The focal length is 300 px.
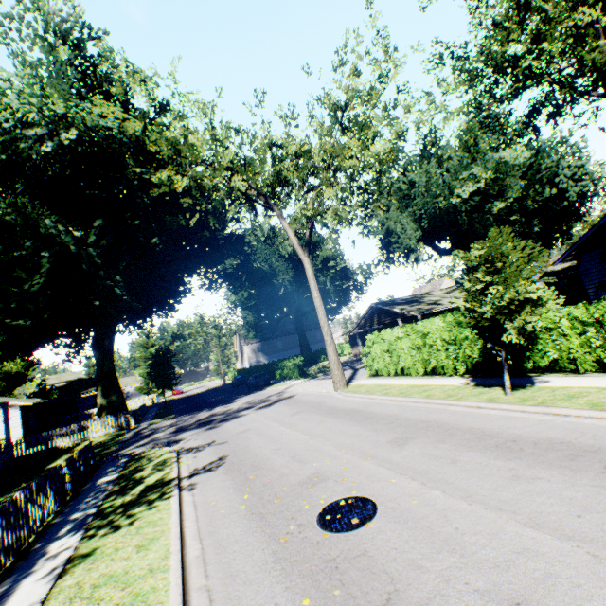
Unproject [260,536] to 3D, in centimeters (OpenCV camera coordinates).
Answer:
(-76, 424, 550)

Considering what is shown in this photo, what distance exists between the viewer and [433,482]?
19.2 ft

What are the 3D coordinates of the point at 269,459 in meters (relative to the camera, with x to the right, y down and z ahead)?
(-1.05, 4.91, 9.48)

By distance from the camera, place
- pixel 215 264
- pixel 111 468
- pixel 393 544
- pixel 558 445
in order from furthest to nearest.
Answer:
pixel 215 264
pixel 111 468
pixel 558 445
pixel 393 544

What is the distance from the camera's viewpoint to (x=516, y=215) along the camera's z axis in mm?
29562

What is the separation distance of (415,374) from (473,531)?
43.8ft

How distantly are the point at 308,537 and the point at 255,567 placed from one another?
94 centimetres

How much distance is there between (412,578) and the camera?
12.4ft

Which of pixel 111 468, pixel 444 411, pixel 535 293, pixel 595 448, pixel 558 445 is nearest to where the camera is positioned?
pixel 595 448

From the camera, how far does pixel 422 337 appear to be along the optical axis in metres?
16.3

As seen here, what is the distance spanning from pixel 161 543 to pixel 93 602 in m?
1.31

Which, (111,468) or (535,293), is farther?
(111,468)

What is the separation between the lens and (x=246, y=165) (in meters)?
19.9

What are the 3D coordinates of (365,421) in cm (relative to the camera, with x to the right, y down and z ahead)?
(225, 431, 1098)

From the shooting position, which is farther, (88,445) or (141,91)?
(141,91)

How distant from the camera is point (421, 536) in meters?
4.46

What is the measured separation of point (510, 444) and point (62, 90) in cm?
2633

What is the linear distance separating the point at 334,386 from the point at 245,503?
12431 mm

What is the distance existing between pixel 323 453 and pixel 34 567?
6737mm

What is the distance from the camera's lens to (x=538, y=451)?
6.03 m

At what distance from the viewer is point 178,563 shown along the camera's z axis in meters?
5.11

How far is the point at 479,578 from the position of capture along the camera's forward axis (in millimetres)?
3547

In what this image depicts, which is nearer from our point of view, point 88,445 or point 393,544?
point 393,544
